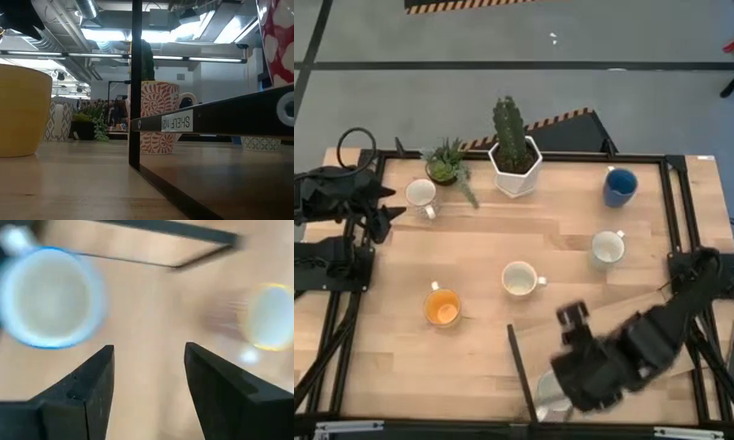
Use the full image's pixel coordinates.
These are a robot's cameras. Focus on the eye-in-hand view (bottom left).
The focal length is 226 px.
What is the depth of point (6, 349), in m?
0.306
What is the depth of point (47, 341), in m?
0.185
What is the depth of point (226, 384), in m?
0.066
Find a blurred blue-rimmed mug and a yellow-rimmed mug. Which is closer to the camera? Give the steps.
Blurred blue-rimmed mug: at (48, 296), depth ≈ 18.4 cm
Yellow-rimmed mug: at (272, 317), depth ≈ 30.5 cm
Comparison: 18.4 < 30.5
Closer: blurred blue-rimmed mug
